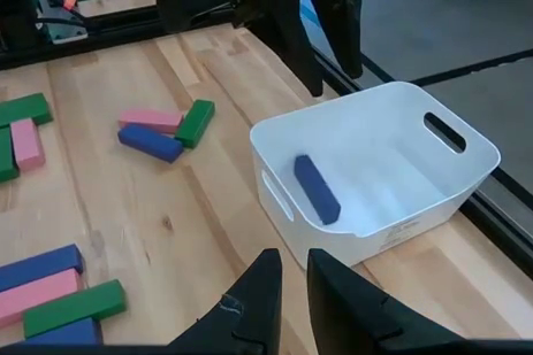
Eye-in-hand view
Sideways distance, fingertips to the dark blue block at (x=327, y=207)?
Options: left: 4.9 cm | right: 4.9 cm
Answer:
right: 4.9 cm
Would a 10 cm advance of the TCP along its approach vector fall short of the dark blue block at (x=327, y=207)?
Options: Yes | No
Answer:
Yes
How far to the side of the end effector does the pink bar at (x=2, y=309) lie?
Options: left: 21.9 cm | right: 21.9 cm
Answer:
left: 21.9 cm
Along the gripper's pointing direction, how far is the fingertip plane from the pink bar at (x=2, y=309)?
Options: 10.2 cm | 32.2 cm | 22.0 cm | 15.0 cm
Answer:
15.0 cm
How much reach is still needed along the approach axis to get level with the green block at (x=97, y=302)?
Options: 6.9 cm | 15.6 cm | 10.4 cm
Answer:
15.6 cm
Please state the horizontal and vertical adjustment that aligns the gripper's axis with the green block at (x=97, y=302).
Options: right: 14.5 cm, then up: 12.4 cm | right: 14.5 cm, then down: 12.4 cm | left: 14.5 cm, then up: 12.4 cm | left: 14.5 cm, then down: 12.4 cm
Answer:
left: 14.5 cm, then down: 12.4 cm
In the image, to point at the pink bar at (x=2, y=309), up or down for the end effector?
Options: down | up
Answer:
down
